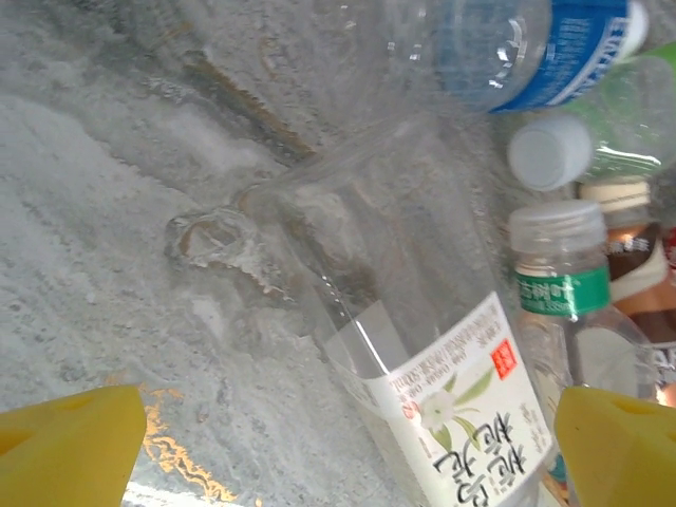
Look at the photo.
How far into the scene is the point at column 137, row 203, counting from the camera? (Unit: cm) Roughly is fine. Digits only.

14

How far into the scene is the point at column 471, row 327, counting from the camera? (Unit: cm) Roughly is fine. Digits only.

15

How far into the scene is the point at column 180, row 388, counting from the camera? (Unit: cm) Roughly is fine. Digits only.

15

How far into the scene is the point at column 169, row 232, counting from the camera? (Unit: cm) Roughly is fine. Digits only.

15

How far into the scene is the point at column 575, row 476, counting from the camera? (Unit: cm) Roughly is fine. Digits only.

9

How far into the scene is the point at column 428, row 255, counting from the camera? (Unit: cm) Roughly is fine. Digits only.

20

